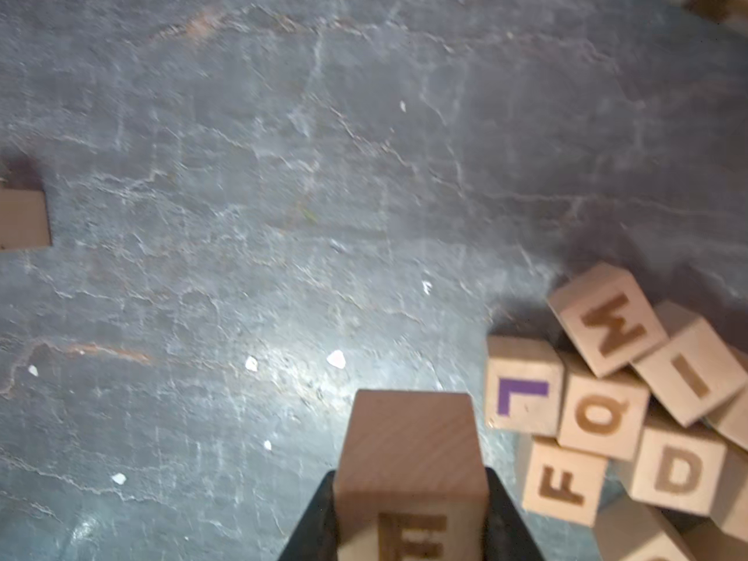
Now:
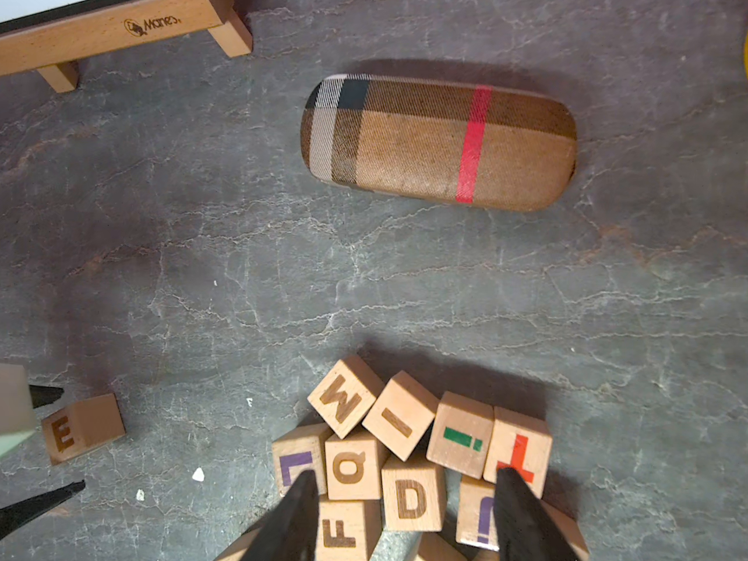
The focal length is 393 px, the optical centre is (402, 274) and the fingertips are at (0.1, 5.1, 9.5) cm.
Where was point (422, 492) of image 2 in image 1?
[698, 467]
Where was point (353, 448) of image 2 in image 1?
[613, 392]
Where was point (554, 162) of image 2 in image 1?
out of view
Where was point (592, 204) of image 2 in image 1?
out of view
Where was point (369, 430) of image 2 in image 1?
[641, 375]
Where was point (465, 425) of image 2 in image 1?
out of view
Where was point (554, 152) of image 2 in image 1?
out of view
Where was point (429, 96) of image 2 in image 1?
out of view
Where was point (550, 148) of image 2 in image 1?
out of view
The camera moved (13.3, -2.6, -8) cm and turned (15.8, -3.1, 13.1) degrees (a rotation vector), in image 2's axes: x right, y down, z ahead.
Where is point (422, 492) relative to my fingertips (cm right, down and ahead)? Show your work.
Same point in image 1: (698, 467)
Lens distortion: small
Without the rotation = (698, 467) rotated by (-15.8, 3.1, -13.1) degrees = (850, 541)
Shift in x = 850 - 422 = 428 px
Pixels from centre = 850 - 402 = 448 px
Depth = (focal length * move right - pixels from centre * move ahead) / shift = (393 * 13.3 - 448 * (-8)) / 428 = (5226.9 - (-3584)) / 428 = 8810.9 / 428 = 20.6 cm
Right of the camera ~ 1.0 cm
Down from the camera ~ 10.7 cm
Offset = (right, down, depth) - fingertips = (1.0, 10.7, 20.6) - (0.1, 5.1, 9.5) = (0.9, 5.6, 11.1) cm
Is that point where the fingertips would close? no
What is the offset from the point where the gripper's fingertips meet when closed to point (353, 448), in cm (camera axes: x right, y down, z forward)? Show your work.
Same point in image 1: (613, 392)
Lens distortion: small
Without the rotation = (613, 392) rotated by (-15.8, 3.1, -13.1) degrees = (706, 465)
Shift in x = 706 - 353 = 353 px
Pixels from centre = 706 - 402 = 304 px
Depth = (focal length * move right - pixels from centre * move ahead) / shift = (393 * 13.3 - 304 * (-8)) / 353 = (5226.9 - (-2432)) / 353 = 7658.9 / 353 = 21.7 cm
Right of the camera ~ -2.7 cm
Down from the camera ~ 9.0 cm
Offset = (right, down, depth) - fingertips = (-2.7, 9.0, 21.7) - (0.1, 5.1, 9.5) = (-2.8, 3.9, 12.2) cm
Is that point where the fingertips would close? no
